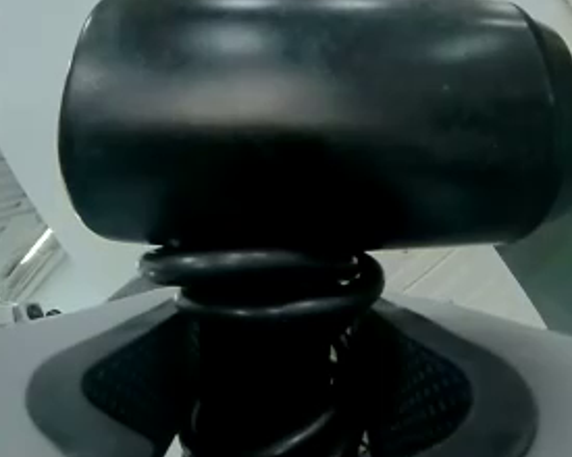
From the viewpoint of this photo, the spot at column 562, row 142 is 66 mm away.
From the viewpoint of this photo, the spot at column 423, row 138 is 66 mm away.
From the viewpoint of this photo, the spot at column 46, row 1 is 1251 mm away.
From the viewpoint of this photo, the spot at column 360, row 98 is 64 mm away.
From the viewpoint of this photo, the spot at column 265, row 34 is 62 mm away.
